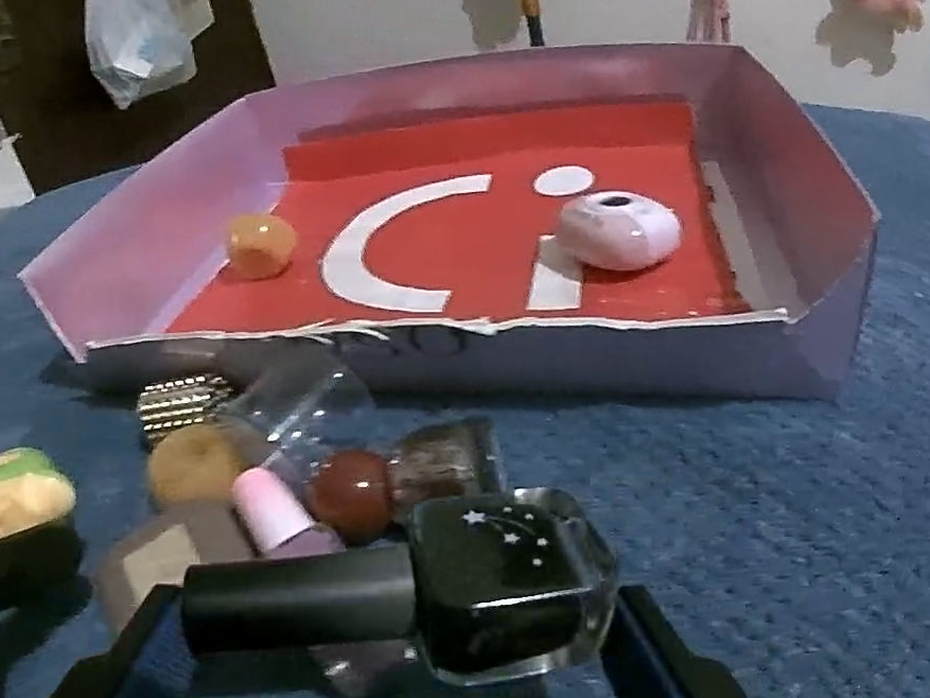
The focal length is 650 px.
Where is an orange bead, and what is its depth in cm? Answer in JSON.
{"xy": [257, 241], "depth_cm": 30.6}
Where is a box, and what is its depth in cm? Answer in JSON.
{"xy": [793, 226], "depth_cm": 22.5}
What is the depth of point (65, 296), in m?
0.268
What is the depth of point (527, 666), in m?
0.106
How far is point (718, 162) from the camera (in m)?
0.306
